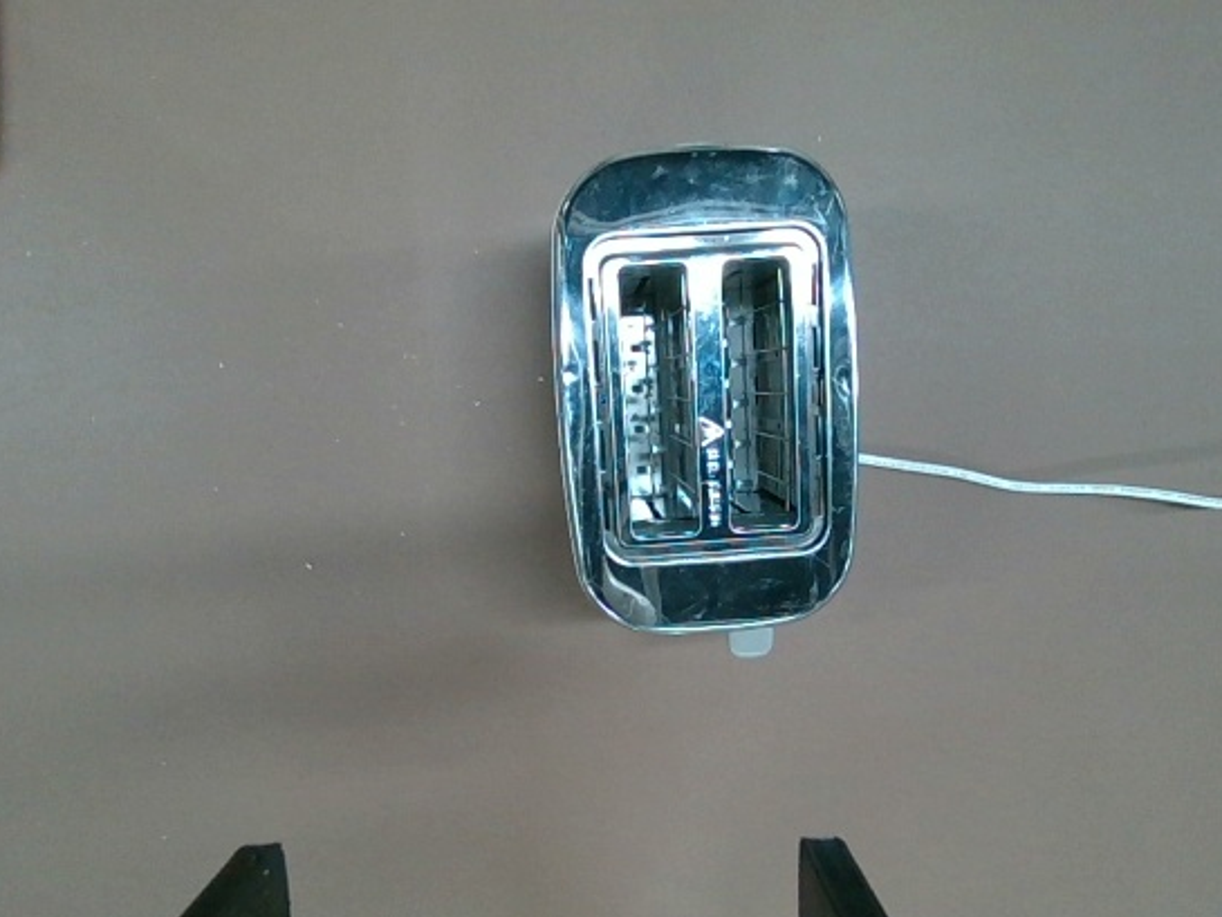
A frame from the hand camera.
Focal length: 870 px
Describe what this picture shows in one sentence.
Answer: A shiny metal two-slot toaster with a pale cord sits on a plain brownish-grey surface, seen from above, with two dark gripper tips at the bottom edge.
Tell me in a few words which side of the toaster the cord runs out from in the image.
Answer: The right side
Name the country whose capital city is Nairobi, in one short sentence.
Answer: Nairobi is the capital of Kenya.
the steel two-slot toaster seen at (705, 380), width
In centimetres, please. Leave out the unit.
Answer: 15.3
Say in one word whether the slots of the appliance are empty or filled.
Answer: Empty
